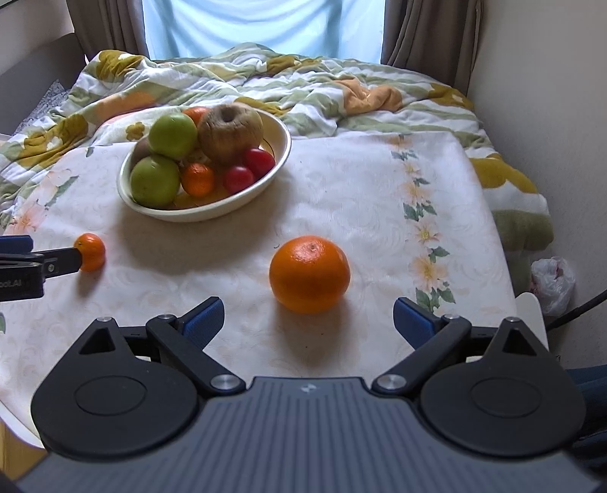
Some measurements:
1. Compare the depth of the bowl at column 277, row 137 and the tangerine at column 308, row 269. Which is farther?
the bowl
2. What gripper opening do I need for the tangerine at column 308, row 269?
approximately 5.6 cm
